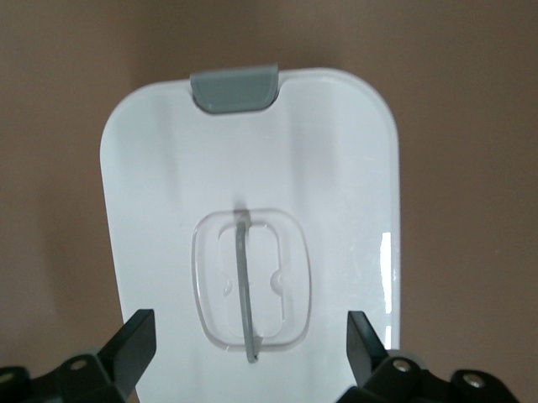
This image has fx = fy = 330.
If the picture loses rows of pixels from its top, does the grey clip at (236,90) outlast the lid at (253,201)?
No
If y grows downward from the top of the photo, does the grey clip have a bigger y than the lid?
No
